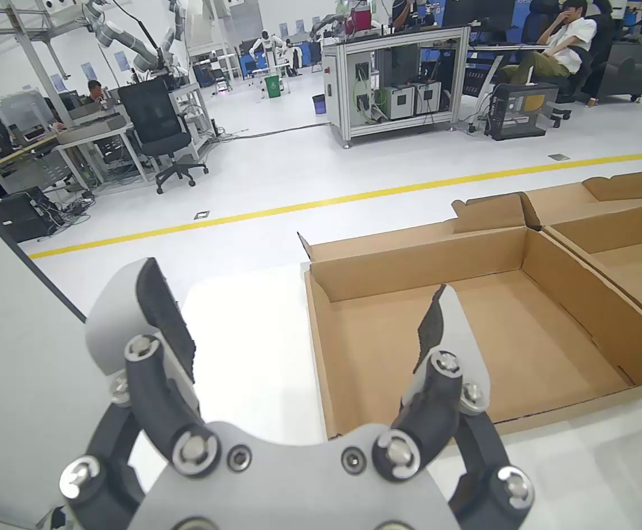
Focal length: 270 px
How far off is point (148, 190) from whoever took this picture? approx. 2.80 m
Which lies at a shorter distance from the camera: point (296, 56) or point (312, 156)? point (312, 156)
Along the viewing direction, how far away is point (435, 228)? approx. 0.62 m
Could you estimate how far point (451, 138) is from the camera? approx. 2.73 m
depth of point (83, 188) approx. 2.98 m
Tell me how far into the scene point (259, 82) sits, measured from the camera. approx. 5.88 m
